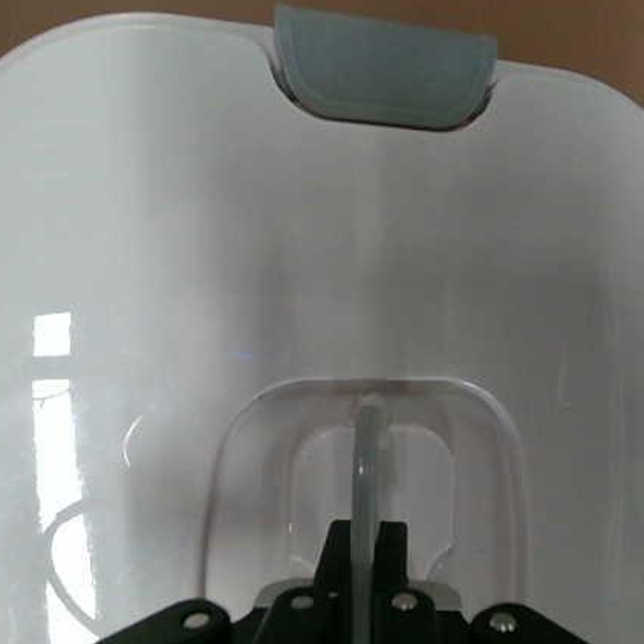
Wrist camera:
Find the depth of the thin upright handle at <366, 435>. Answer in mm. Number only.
184
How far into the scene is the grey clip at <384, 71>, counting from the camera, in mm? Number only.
196
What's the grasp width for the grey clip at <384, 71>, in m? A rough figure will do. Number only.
0.03
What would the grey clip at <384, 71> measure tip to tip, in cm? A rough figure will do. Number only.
7
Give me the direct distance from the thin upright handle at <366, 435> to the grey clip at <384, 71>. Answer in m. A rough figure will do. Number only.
0.12
